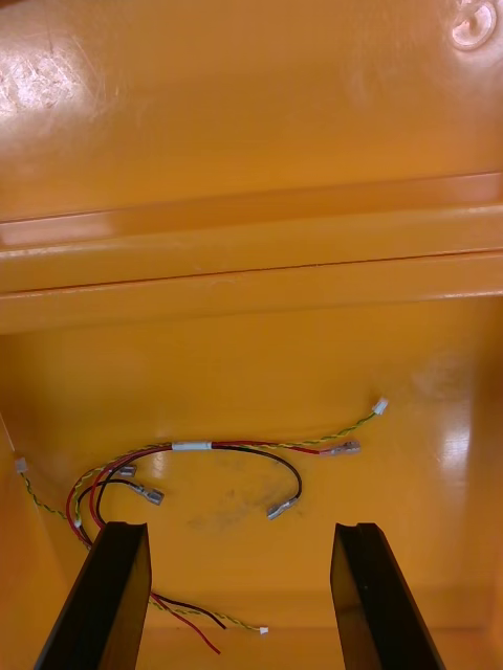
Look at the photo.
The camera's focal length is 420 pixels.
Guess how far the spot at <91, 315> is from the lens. 145 millimetres
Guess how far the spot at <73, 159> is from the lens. 185 millimetres
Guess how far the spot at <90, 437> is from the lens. 243 millimetres
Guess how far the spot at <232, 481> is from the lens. 250 millimetres
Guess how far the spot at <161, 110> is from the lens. 176 millimetres
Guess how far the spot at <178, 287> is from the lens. 140 millimetres
